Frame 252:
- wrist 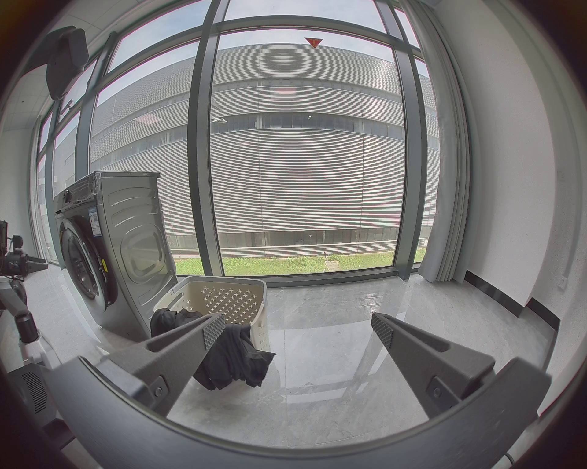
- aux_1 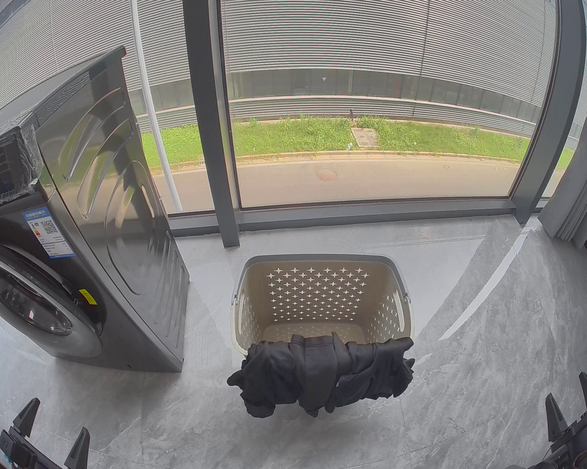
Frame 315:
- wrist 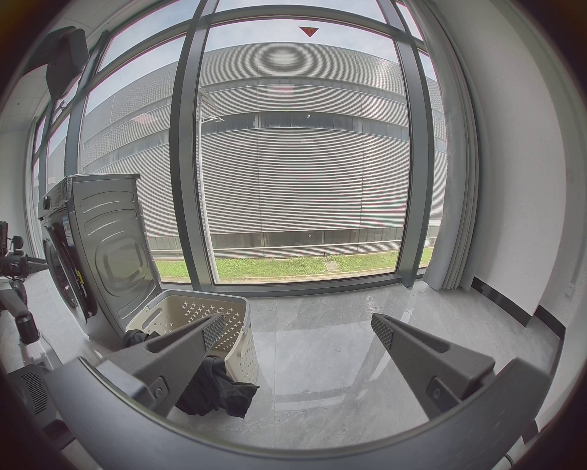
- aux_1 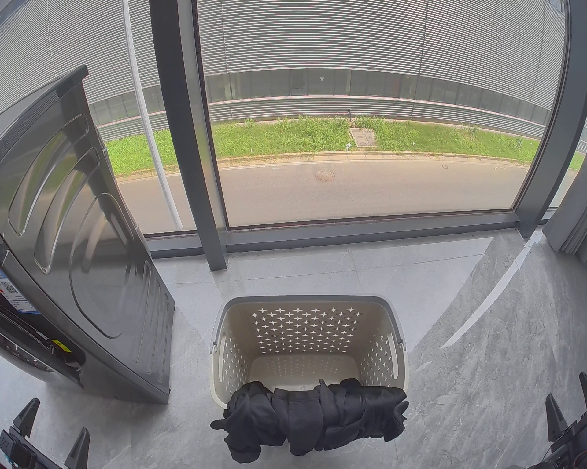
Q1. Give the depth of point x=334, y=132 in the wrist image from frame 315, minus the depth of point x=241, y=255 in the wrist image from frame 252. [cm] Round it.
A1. -30 centimeters

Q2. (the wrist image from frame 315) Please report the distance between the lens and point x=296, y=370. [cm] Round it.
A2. 54 centimeters

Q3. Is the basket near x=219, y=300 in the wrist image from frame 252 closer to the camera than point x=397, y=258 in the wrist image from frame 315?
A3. yes

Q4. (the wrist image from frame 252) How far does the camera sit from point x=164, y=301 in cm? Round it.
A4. 45 centimeters

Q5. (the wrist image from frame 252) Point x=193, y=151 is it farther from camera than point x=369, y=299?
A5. no

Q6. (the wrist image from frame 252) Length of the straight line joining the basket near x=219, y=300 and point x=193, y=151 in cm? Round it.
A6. 81 centimeters

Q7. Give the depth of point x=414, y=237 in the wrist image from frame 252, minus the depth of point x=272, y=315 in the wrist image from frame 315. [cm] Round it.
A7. 15 centimeters

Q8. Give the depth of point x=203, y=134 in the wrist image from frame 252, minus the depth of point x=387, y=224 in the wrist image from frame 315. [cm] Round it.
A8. -24 centimeters

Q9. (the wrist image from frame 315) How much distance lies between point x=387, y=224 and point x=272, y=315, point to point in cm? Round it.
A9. 97 centimeters

